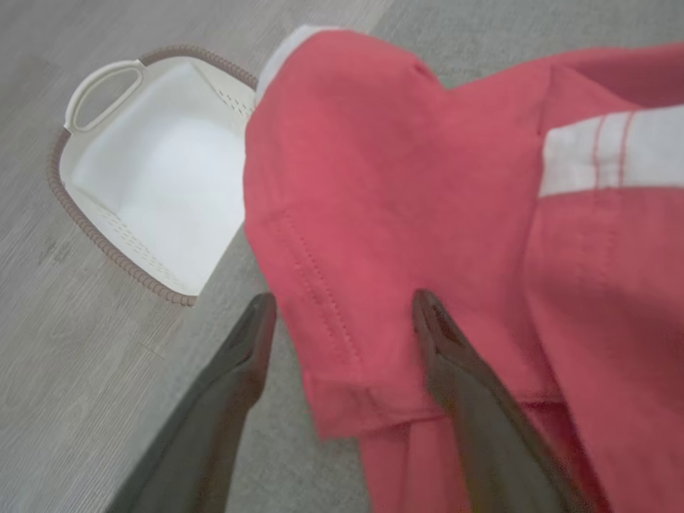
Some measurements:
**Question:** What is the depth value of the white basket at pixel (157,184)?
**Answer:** 45.3 cm

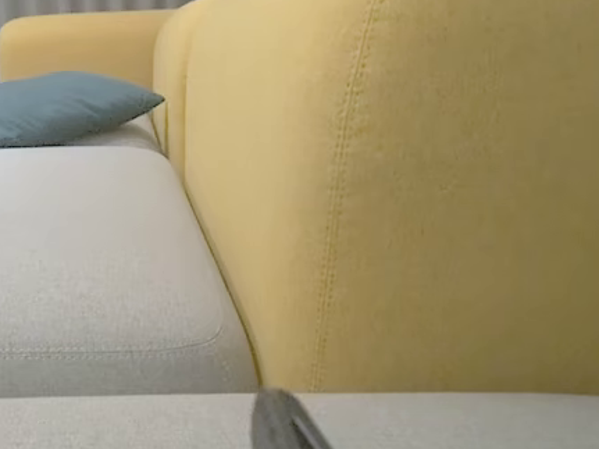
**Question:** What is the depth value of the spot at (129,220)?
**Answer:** 89.9 cm

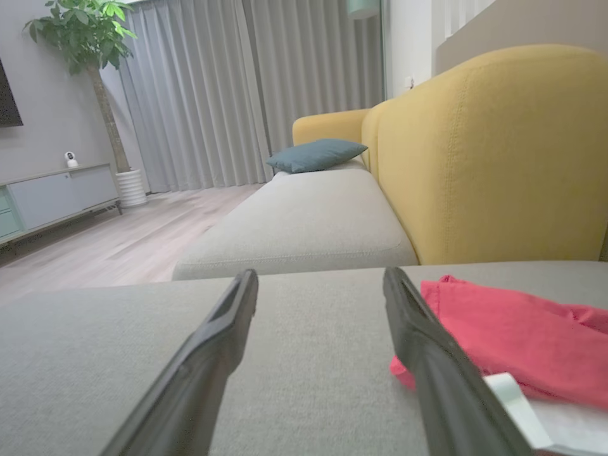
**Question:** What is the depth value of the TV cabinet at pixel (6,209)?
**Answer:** 203.9 cm

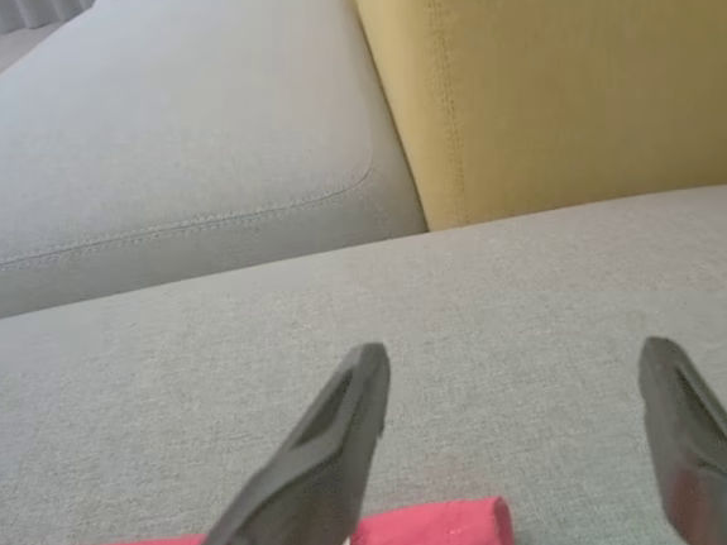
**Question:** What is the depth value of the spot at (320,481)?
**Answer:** 8.2 cm

